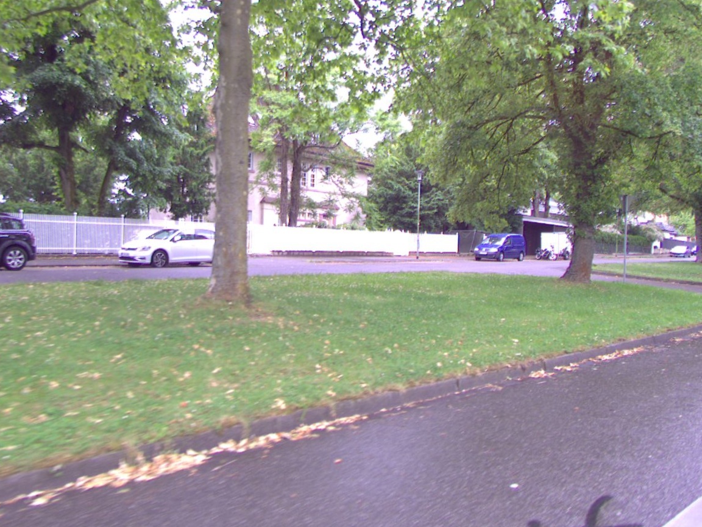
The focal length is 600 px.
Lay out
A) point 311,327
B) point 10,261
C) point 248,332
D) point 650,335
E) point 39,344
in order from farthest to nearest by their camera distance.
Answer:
1. point 10,261
2. point 650,335
3. point 311,327
4. point 248,332
5. point 39,344

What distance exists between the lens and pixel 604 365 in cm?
885

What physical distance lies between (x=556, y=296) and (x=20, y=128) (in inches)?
853

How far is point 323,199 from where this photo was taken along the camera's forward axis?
36.5 m

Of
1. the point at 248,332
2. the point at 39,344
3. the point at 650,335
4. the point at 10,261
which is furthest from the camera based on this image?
the point at 10,261

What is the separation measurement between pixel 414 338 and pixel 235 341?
2.59 metres

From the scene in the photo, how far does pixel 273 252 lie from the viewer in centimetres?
3086

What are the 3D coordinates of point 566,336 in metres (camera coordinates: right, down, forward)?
(3.23, 1.07, 9.70)

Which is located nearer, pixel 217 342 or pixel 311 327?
pixel 217 342

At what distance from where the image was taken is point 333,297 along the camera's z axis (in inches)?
450

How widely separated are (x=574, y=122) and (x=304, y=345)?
13.6 meters

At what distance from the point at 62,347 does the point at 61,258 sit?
16.7m

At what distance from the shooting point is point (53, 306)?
27.1ft

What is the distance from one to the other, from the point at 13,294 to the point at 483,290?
10.4m

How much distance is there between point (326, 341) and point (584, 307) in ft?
25.4

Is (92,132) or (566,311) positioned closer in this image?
(566,311)

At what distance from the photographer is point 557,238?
4851 cm

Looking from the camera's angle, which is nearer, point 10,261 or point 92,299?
point 92,299

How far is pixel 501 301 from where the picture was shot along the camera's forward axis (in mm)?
13522

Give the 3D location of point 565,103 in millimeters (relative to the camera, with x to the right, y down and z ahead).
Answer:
(6001, -4369, 17929)

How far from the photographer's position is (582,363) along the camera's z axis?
895cm

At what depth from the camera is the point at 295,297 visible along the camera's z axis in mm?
10938

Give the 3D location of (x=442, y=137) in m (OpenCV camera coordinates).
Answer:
(2.58, -3.51, 17.92)
